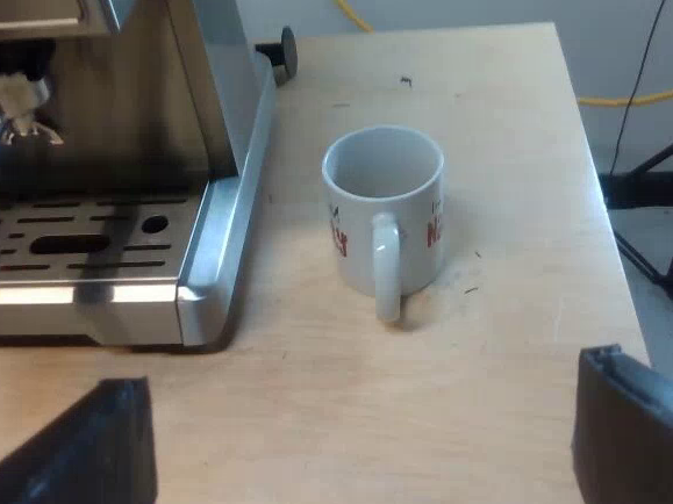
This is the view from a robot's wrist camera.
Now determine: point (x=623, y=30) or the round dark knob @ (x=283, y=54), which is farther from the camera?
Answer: point (x=623, y=30)
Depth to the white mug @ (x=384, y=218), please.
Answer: around 44.7 centimetres
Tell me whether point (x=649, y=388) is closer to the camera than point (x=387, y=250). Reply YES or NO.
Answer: YES
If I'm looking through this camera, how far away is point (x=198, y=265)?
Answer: around 47.1 centimetres
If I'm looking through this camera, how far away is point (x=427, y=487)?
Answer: around 40.4 centimetres
